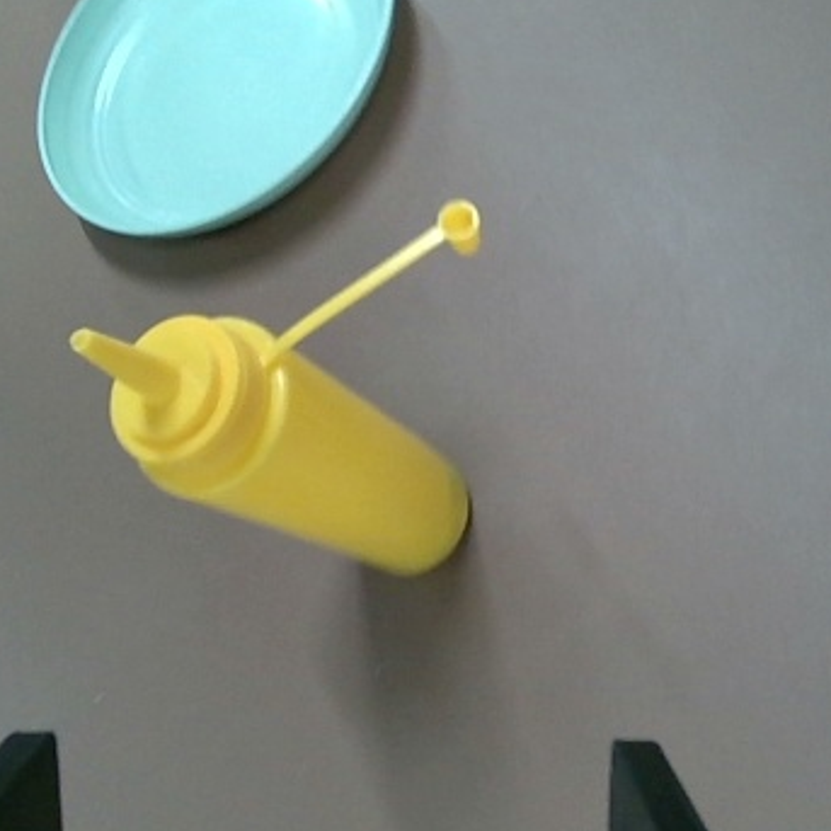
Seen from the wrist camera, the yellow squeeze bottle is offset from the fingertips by 2.8 centimeters left.
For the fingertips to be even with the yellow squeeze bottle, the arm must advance 5.8 centimeters.
